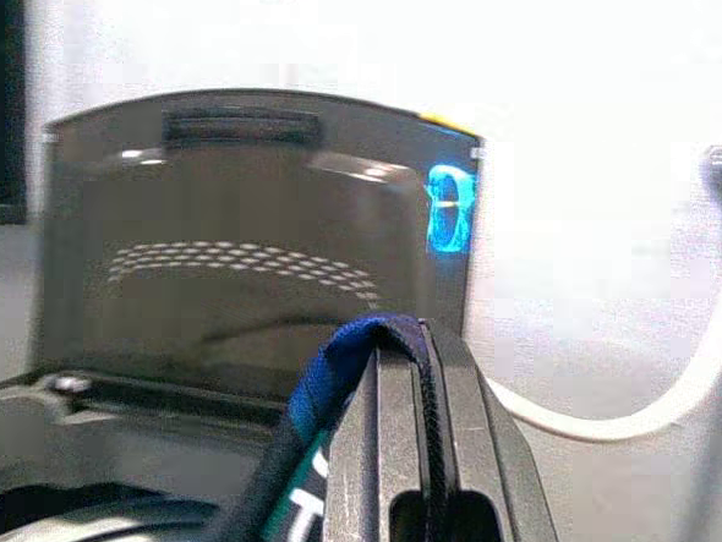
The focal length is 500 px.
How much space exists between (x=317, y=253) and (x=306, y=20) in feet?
1.111

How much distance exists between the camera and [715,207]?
50.7 centimetres

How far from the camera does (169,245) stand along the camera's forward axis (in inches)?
19.00

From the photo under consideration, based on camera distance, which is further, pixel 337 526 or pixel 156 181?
pixel 156 181

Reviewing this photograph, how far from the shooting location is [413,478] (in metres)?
0.068

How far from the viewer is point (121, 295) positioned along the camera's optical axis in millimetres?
499

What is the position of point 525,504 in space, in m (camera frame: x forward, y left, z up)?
(0.067, -0.022, -0.032)

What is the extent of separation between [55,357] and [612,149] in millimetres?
629

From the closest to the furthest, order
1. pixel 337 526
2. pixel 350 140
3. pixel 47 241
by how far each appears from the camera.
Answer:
pixel 337 526, pixel 350 140, pixel 47 241

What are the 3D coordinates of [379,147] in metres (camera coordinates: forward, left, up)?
(0.419, -0.016, 0.105)

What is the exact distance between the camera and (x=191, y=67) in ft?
2.086

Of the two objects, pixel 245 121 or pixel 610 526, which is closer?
pixel 245 121

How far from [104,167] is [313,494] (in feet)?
1.624

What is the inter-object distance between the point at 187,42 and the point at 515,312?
53.3 centimetres

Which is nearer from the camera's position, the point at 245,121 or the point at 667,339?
the point at 245,121

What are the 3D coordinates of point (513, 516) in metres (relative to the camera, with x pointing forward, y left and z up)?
(0.065, -0.020, -0.033)

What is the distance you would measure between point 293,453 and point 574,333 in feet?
1.662

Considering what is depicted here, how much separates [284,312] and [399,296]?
0.112 meters

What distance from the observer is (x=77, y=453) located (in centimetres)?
47.0

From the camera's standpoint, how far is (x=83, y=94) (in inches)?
26.13

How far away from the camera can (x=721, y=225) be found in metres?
0.505

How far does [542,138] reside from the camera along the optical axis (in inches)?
21.75

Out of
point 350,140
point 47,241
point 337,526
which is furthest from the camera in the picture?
point 47,241
